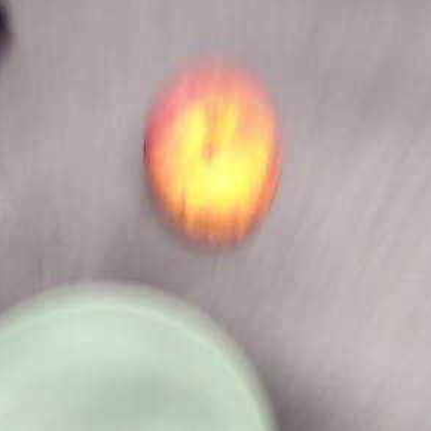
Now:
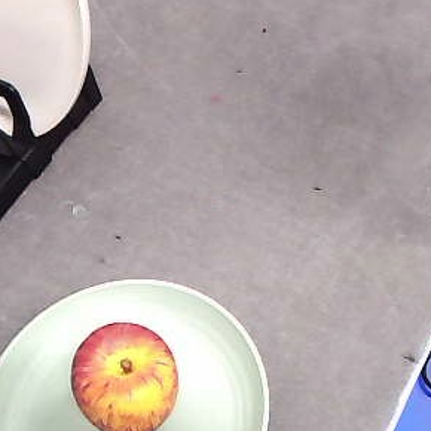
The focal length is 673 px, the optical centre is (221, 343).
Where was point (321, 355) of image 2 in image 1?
[347, 370]
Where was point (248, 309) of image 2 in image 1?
[240, 313]
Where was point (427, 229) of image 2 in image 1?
out of view
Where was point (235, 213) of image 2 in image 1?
hidden
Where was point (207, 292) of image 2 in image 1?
[182, 293]
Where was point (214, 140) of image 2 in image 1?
[170, 70]
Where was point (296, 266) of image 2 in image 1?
[299, 242]
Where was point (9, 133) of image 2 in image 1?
out of view
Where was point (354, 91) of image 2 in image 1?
out of view
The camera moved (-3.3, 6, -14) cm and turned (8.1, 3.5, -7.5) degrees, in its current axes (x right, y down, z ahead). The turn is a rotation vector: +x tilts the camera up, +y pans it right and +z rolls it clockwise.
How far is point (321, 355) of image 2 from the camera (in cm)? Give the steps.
Same point in image 1: (347, 370)
Lens distortion: small
Corrected for the turn = (347, 370) rotated by (-8.1, -3.5, 7.5) degrees = (296, 479)
Parallax in y = 479 − 355 = 124 px
Pixels from centre = 479 − 343 = 136 px
Depth = (focal length × move down − pixels from centre × move ahead) / parallax = (673 × 6 − 136 × (-14)) / 124 = (4038 − (-1904)) / 124 = 5942 / 124 = 47.9 cm
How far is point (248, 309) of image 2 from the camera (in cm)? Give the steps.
Same point in image 1: (240, 313)
Lens distortion: small
Corrected for the turn = (240, 313) rotated by (-8.1, -3.5, 7.5) degrees = (196, 408)
Parallax in y = 408 − 309 = 99 px
Pixels from centre = 408 − 343 = 65 px
Depth = (focal length × move down − pixels from centre × move ahead) / parallax = (673 × 6 − 65 × (-14)) / 99 = (4038 − (-910)) / 99 = 4948 / 99 = 50.0 cm
